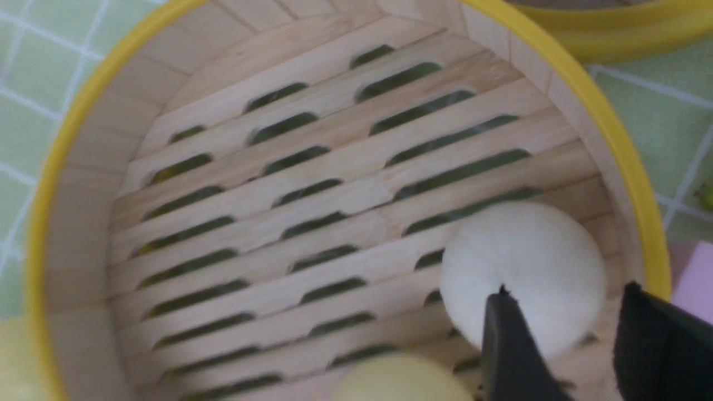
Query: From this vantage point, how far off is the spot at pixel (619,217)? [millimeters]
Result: 172 mm
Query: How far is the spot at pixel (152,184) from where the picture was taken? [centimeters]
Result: 22.7 cm
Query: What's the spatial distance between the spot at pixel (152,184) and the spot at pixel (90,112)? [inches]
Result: 1.7 in
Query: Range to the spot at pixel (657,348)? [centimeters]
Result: 9.2 cm
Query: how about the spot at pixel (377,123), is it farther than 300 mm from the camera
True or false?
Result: false
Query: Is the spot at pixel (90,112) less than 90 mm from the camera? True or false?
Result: false
